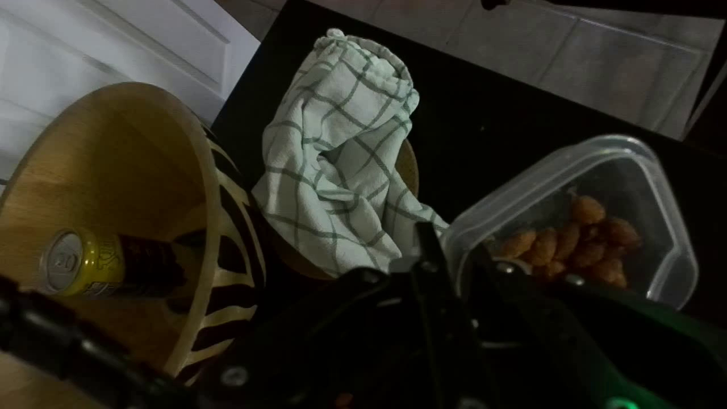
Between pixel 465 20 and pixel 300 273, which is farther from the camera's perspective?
pixel 465 20

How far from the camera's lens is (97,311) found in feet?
1.484

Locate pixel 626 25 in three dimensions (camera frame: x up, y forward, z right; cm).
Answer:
(47.4, 109.4, 68.0)

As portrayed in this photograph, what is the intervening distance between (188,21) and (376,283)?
4.765 ft

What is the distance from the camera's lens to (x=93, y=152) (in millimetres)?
435

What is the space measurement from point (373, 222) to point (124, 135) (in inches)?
10.82

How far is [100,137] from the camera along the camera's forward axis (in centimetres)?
42.4

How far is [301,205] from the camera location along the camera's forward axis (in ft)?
1.086

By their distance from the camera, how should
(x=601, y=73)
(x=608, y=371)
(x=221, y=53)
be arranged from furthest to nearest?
(x=221, y=53) > (x=601, y=73) > (x=608, y=371)

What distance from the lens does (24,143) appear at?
2.697ft

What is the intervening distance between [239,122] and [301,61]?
10.8 centimetres

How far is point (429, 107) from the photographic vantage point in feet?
1.376

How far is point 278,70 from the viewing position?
0.516 meters

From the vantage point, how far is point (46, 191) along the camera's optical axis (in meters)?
0.435

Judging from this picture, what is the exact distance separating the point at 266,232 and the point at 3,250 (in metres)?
0.264

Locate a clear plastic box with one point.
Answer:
[528,190]

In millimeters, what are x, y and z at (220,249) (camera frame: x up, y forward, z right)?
(-29, 287, -101)

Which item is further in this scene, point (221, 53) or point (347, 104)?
point (221, 53)
